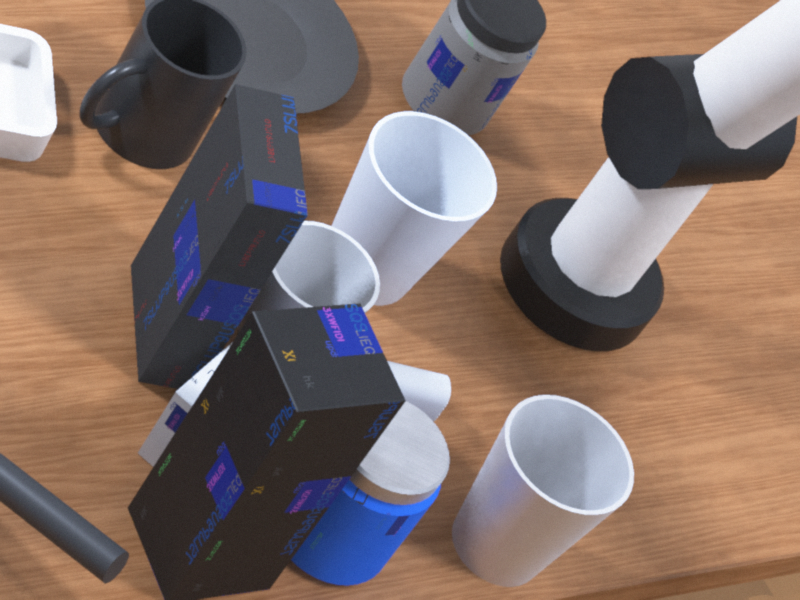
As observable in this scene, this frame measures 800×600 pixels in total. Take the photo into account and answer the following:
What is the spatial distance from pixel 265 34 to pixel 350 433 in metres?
0.507

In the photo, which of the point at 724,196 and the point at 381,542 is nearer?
the point at 381,542

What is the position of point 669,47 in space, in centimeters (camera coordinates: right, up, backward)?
(20.8, 19.5, -221.3)

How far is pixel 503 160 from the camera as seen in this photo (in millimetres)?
2047

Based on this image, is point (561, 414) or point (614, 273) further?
point (614, 273)

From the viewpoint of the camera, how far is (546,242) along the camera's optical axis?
1959 mm

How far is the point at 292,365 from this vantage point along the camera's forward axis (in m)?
1.558

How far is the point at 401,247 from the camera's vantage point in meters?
1.845

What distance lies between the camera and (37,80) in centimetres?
187.3

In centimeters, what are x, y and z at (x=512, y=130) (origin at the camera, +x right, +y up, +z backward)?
(8.1, 12.3, -207.2)

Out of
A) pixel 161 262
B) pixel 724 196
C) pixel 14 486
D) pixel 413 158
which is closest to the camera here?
pixel 14 486

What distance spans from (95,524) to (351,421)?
0.662 feet

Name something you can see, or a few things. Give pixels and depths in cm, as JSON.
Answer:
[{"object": "mug", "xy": [166, 83], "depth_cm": 183.3}, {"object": "jar", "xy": [473, 60], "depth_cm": 198.0}]

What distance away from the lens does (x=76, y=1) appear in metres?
1.959

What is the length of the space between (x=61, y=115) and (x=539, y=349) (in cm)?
35.8

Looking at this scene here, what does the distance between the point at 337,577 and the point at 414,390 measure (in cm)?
15.5

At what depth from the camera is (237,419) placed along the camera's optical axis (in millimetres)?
1592

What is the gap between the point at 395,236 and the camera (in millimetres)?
1838
